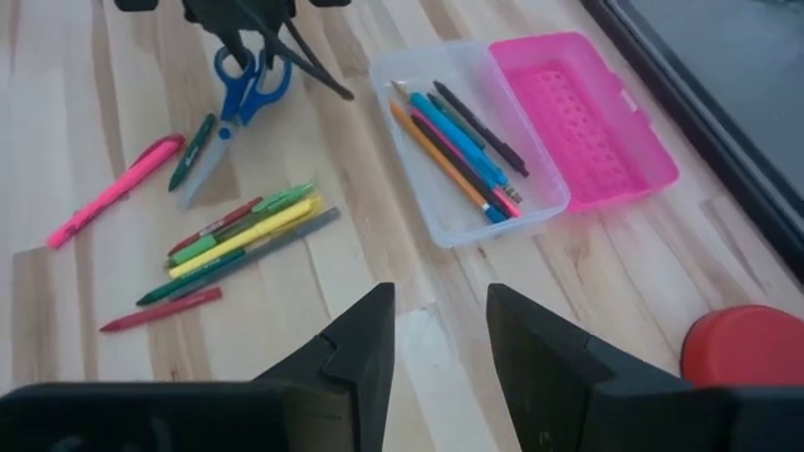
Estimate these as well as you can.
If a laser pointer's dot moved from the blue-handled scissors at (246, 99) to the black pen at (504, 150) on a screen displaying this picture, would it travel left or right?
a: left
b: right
b
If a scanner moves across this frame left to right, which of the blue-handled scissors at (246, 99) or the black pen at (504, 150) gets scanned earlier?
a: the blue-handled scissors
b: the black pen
a
